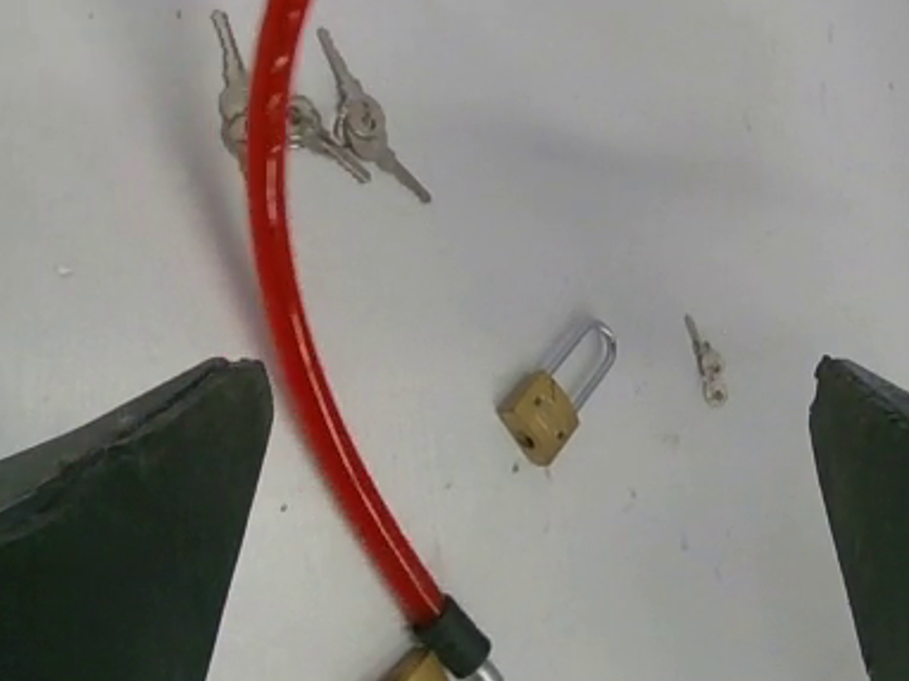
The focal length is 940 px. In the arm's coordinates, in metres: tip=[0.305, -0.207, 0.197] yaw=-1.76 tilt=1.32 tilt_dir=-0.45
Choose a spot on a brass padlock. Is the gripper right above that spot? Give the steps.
Brass padlock: at (541, 413)
Spot straight below the gripper: (104, 468)
Error right in the picture ≈ 0.162 m
Error up in the picture ≈ 0.036 m
Picture right, in the arm's axes = (cos(yaw), sin(yaw)) = (cos(-1.76), sin(-1.76)) = (-0.188, -0.982)
Picture up, in the arm's axes = (-sin(yaw), cos(yaw)) = (0.982, -0.188)
Move = error right × picture right + error up × picture up = 0.162 × (-0.188, -0.982) + 0.036 × (0.982, -0.188) = (0.005, -0.166) m
New position = tip + move = (0.305, -0.207) + (0.005, -0.166) = (0.310, -0.373) m
Distance to move = √(0.005² + (-0.166)²) = 0.166 m
Lined up (within 0.02 m)? 0.166 ≥ 0.02, so no
